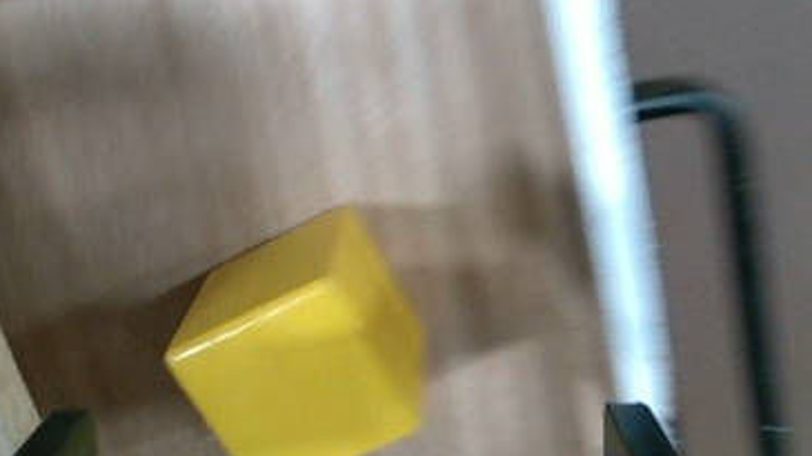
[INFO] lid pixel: Not visible
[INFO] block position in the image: (299,350)
